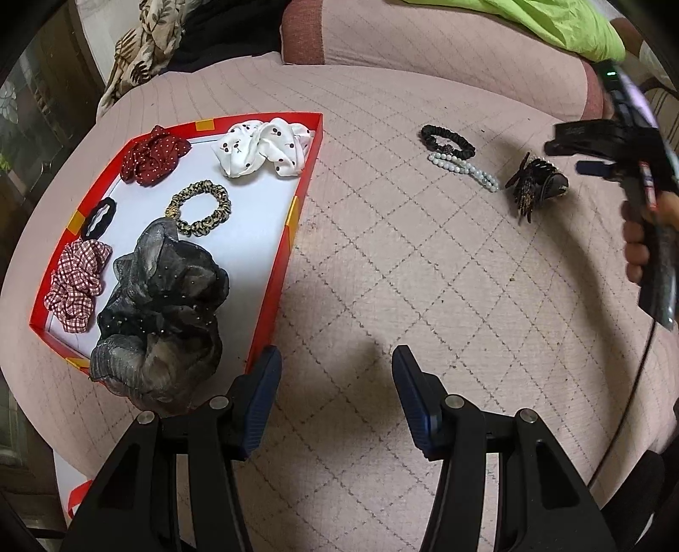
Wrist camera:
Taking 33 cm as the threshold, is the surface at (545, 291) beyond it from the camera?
no
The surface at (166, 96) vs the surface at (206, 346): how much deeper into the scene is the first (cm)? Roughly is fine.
23 cm
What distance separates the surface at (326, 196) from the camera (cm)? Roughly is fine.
20 cm
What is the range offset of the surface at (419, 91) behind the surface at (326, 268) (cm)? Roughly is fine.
13 cm
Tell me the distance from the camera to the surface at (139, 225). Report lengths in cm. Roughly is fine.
18 cm
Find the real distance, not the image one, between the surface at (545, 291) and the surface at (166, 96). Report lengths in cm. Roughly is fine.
67 cm
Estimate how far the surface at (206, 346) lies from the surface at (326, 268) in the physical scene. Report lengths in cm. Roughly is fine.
9 cm
